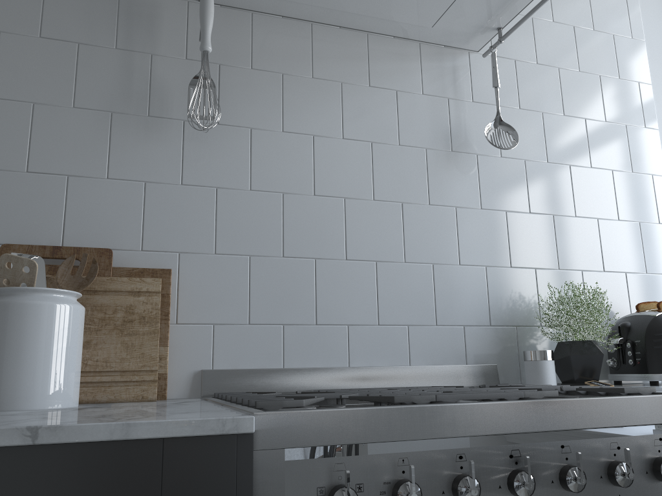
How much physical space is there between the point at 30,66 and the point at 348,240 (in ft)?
2.81

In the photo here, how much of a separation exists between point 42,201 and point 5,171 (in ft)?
0.33

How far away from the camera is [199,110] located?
53.5 inches

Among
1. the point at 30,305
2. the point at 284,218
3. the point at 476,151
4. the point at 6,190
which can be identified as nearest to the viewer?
the point at 30,305

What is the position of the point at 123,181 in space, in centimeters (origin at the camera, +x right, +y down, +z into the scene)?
(-48, -15, 134)

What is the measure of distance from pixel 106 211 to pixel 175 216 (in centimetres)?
15

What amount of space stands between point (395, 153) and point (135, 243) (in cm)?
73

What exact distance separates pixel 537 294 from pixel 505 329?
0.51 feet

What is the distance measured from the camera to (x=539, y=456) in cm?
85

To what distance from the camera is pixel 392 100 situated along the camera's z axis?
1624 mm

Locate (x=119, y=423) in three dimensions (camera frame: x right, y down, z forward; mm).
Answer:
(-246, 205, 667)

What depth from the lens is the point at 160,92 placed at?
1.41 meters

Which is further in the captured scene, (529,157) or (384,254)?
(529,157)

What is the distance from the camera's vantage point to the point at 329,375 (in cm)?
138

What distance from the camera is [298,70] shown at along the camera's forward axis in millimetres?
1548

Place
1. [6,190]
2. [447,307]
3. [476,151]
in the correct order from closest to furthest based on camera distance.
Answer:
1. [6,190]
2. [447,307]
3. [476,151]

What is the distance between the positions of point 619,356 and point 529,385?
39 centimetres

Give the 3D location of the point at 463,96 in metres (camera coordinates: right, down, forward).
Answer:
(0.39, -0.45, 1.71)

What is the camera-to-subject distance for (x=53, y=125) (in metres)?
1.31

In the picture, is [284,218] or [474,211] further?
[474,211]

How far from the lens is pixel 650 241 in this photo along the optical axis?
1.83 meters

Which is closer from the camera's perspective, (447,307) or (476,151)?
(447,307)

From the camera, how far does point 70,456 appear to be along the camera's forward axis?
2.13ft
